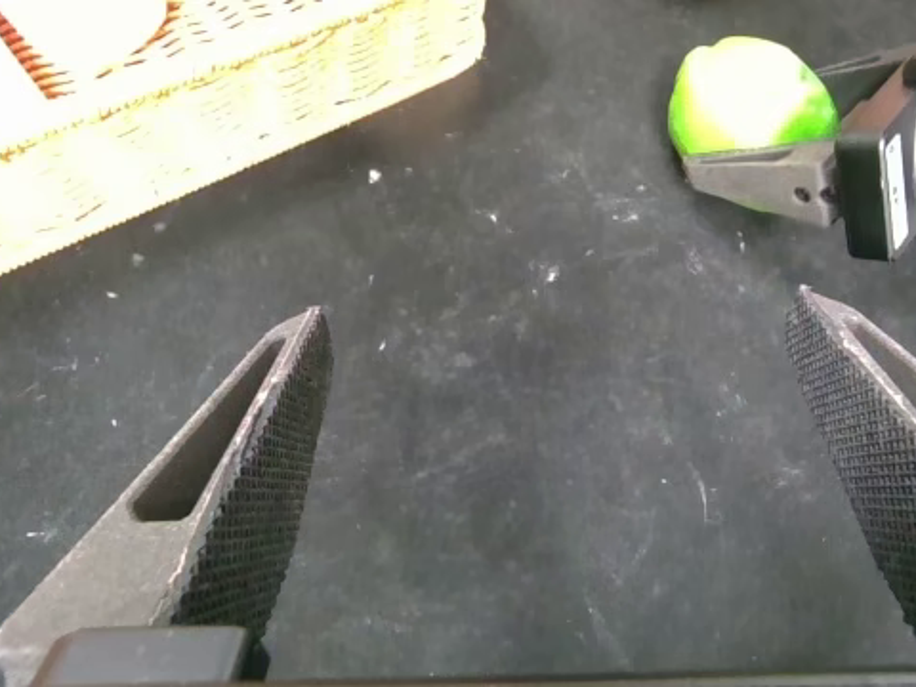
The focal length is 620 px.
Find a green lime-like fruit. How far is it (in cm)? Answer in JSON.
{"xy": [752, 102], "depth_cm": 25.8}
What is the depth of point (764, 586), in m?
0.254
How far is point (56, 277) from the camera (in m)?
0.242
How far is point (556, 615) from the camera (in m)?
0.237
